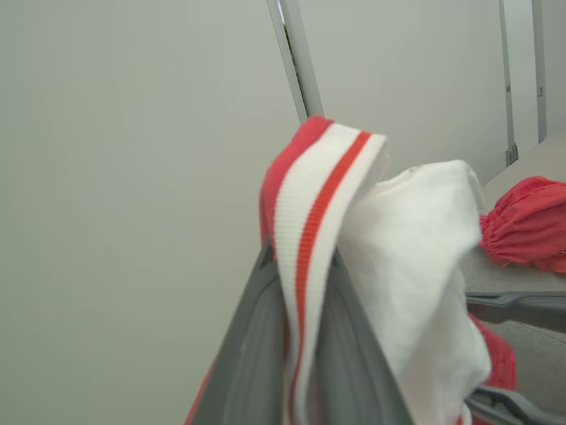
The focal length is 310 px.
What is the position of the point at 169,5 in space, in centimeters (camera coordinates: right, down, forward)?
(-19.6, -35.7, 51.5)

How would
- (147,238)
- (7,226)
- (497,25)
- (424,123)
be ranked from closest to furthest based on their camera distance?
(7,226) → (147,238) → (424,123) → (497,25)

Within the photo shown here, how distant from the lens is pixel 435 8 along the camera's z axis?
2.857 ft

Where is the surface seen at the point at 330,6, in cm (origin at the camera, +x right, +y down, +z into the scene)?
(11.2, -48.4, 68.0)

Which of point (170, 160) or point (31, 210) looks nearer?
point (31, 210)

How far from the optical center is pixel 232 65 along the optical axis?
23.27 inches

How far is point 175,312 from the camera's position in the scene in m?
0.617

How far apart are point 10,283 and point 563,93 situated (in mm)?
1571

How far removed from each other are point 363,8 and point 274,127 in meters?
0.403

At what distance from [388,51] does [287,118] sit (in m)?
0.383

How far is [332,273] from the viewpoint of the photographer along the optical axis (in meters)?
0.071

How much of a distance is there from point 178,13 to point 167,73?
0.108 m

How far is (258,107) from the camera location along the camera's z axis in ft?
2.083

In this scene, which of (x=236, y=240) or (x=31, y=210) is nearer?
(x=31, y=210)

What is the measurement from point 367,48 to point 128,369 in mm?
897

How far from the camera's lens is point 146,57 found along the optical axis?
51.3 cm

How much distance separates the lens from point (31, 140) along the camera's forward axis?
0.458 meters

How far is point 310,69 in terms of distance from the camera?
68.8 cm

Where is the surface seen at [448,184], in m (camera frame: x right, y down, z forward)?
(0.057, -0.009, 0.100)

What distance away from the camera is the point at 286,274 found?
70mm

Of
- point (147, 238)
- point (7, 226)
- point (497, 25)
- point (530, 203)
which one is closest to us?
point (530, 203)

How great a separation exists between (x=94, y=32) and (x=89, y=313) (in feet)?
1.500

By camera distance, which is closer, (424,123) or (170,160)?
(170,160)
